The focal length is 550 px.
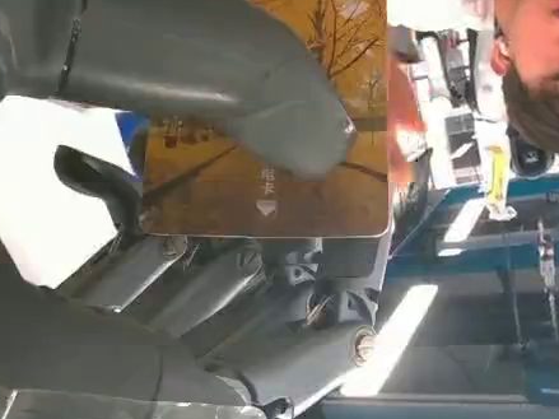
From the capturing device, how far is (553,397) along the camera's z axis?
1.784m

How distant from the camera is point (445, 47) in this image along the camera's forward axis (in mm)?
1825

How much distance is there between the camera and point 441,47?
182.4 cm

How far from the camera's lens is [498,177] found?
1.726m

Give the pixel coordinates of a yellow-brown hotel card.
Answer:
(345, 33)
